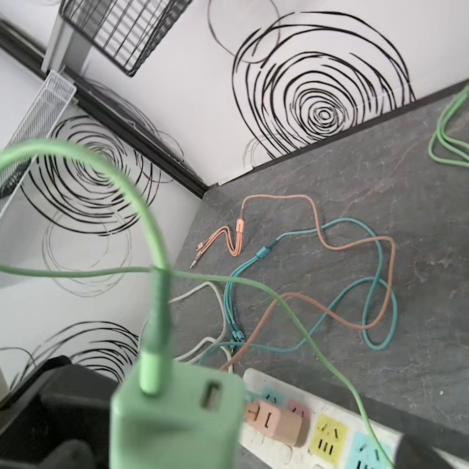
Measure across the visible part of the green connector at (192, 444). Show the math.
Real size: about 3.8 cm
Edge pixels: (110, 432), (237, 451)
Apparent size = sqrt((237 - 110)^2 + (451 - 432)^2) = 128 px
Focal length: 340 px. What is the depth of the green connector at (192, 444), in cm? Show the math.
Distance = focal length * real size / apparent size = 340 * 3.8 / 128 = 10.1 cm
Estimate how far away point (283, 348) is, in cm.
45.1
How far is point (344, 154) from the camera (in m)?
0.54
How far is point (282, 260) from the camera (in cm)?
53.5
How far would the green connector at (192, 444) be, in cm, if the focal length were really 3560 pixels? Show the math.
Distance = focal length * real size / apparent size = 3560 * 3.8 / 128 = 105.7 cm
